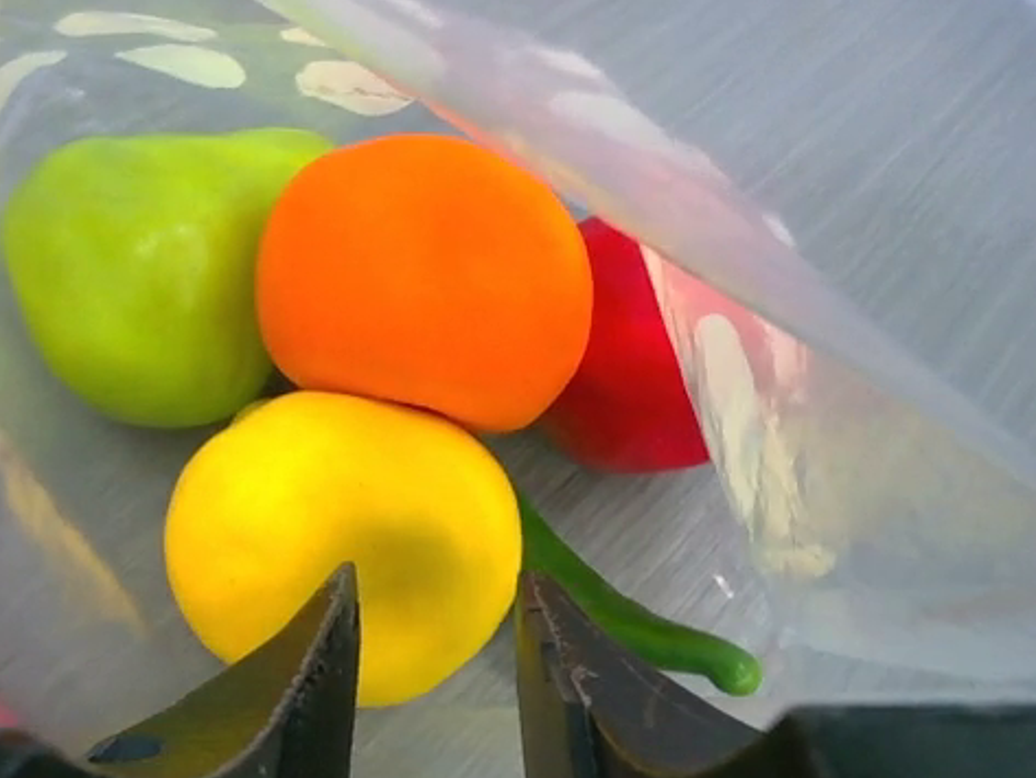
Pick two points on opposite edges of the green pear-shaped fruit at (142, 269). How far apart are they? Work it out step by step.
Actual size ~ 7.3 cm
Edges: (104, 413), (180, 134)
Apparent size = sqrt((180 - 104)**2 + (413 - 134)**2) = 289 px
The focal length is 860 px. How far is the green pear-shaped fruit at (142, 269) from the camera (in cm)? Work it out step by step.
Depth = focal length * actual size / apparent size = 860 * 7.3 / 289 = 21.7 cm
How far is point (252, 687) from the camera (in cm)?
9.5
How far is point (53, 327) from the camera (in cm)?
20.7
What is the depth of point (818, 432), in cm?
28.8
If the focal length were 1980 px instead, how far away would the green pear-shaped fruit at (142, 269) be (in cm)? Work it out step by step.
Depth = focal length * actual size / apparent size = 1980 * 7.3 / 289 = 50.0 cm
